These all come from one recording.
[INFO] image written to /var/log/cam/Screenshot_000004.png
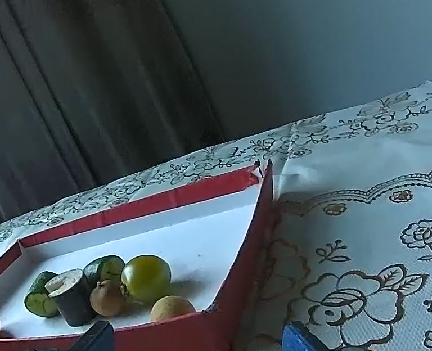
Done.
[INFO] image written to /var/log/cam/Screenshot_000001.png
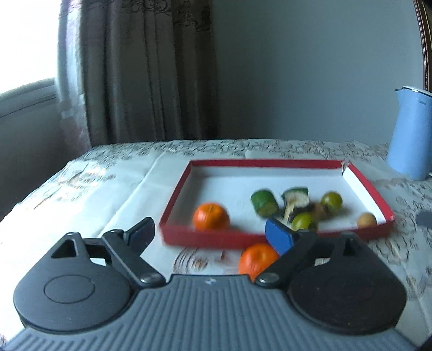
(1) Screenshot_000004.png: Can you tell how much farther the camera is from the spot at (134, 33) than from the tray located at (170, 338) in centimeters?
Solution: 98.5 cm
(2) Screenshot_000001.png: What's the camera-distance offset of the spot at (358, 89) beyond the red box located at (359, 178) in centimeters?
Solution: 52.1 cm
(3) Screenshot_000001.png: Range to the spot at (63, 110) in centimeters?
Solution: 57.6 cm
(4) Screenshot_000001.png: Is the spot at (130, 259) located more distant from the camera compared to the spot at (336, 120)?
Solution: no
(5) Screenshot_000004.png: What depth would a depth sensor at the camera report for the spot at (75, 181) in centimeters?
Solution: 99.2 cm
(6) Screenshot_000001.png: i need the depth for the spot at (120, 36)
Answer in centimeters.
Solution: 55.1 cm
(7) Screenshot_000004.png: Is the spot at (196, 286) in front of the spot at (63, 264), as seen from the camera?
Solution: yes
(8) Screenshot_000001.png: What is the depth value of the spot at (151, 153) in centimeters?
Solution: 49.0 cm
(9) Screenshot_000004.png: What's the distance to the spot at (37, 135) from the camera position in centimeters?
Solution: 93.3 cm
